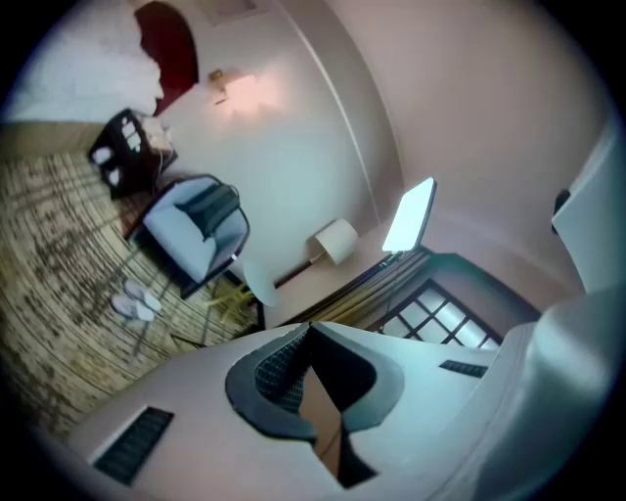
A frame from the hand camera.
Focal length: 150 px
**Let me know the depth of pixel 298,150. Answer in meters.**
1.372m

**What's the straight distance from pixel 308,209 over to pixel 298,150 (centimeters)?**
66.2cm

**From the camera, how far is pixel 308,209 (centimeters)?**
169.8cm

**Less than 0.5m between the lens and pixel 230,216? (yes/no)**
no

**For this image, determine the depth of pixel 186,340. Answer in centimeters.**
77.9cm

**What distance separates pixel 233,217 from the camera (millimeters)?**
1295mm

